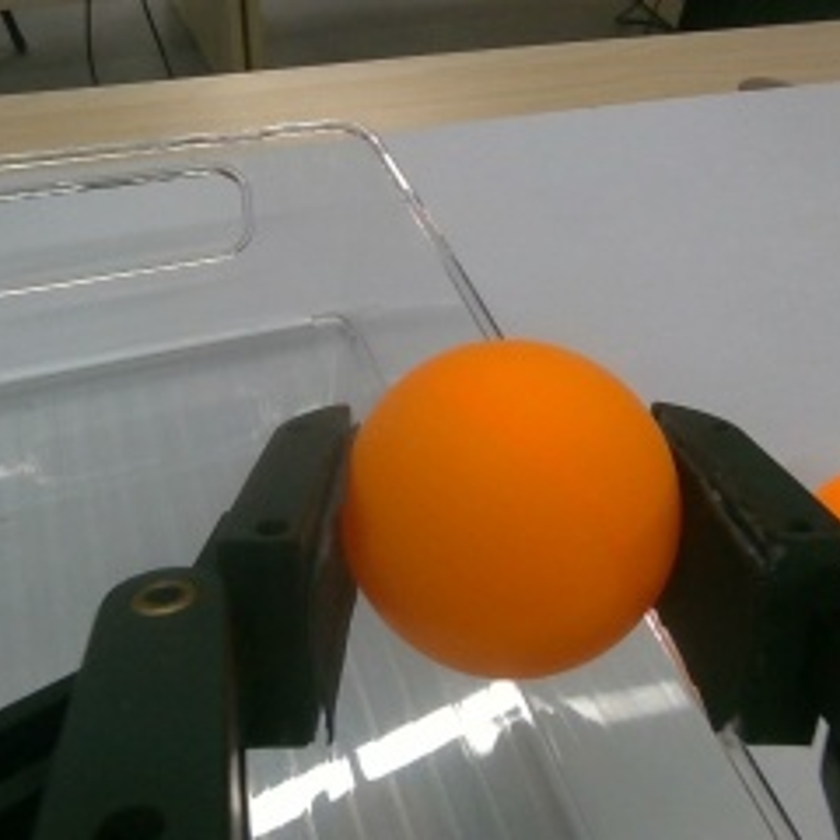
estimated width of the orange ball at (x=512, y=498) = 3.4 centimetres
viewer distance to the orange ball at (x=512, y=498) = 7.0 centimetres
